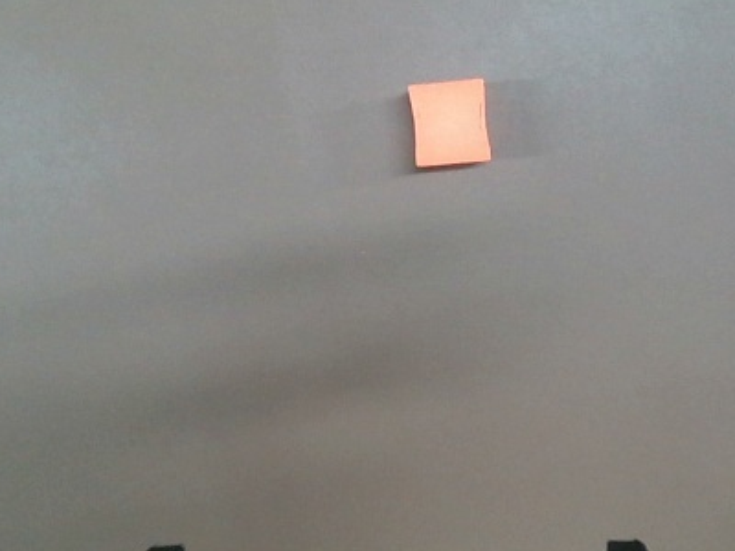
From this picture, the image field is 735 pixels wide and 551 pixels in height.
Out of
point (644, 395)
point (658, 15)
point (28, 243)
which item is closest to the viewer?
point (658, 15)

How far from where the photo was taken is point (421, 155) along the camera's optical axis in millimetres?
597

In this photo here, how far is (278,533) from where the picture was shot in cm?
71.2

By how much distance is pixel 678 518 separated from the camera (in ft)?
2.137

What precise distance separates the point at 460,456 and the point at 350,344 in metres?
0.150

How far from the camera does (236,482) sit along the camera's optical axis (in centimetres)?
70.6

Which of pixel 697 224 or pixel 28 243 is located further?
pixel 28 243

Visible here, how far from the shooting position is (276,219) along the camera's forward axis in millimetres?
646

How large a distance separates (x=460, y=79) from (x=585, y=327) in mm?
245

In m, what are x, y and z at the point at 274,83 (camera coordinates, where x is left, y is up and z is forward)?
(0.077, 0.163, 0.622)

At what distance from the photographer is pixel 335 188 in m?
0.633

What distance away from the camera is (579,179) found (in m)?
0.601

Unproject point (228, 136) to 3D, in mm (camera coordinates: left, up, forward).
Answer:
(118, 120, 637)

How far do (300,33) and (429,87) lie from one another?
0.388 ft

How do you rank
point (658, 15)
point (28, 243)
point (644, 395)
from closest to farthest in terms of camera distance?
point (658, 15) < point (644, 395) < point (28, 243)

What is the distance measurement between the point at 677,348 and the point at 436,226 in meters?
0.245

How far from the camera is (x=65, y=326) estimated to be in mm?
695

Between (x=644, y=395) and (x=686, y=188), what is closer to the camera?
(x=686, y=188)

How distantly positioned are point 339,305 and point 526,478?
0.243 metres

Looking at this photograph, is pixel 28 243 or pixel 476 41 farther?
pixel 28 243

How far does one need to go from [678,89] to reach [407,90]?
9.01 inches

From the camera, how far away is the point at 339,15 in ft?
1.976

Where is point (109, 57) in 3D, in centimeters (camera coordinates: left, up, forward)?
(21.8, 18.6, 63.7)
